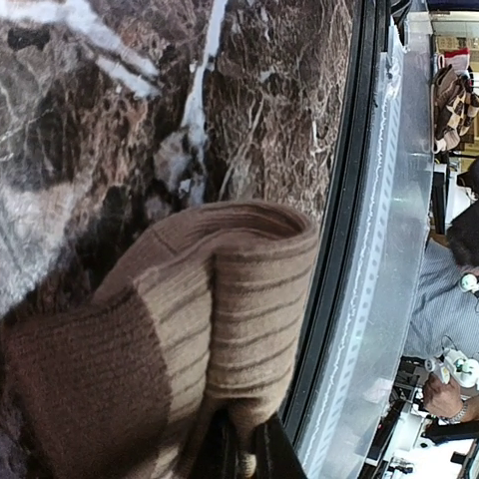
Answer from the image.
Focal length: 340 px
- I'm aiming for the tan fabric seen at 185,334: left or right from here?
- left
